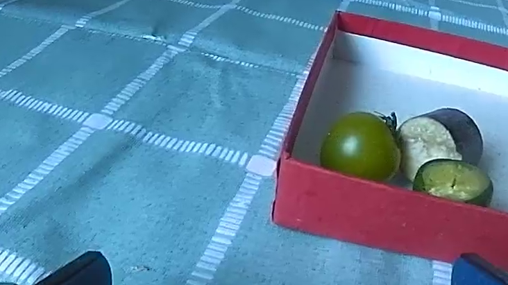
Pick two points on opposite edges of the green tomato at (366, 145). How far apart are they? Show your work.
True size ≈ 3.2 cm
Endpoints: (323, 140), (399, 150)
Apparent size = √((399 − 323)² + (150 − 140)²) = 77 px
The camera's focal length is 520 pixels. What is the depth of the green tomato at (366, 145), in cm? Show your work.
Depth = focal length × true size / apparent size = 520 × 3.2 / 77 = 21.6 cm
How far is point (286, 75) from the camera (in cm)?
32.9
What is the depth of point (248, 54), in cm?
34.8
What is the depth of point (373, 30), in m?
0.342
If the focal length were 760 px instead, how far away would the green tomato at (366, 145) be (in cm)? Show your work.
Depth = focal length × true size / apparent size = 760 × 3.2 / 77 = 31.6 cm
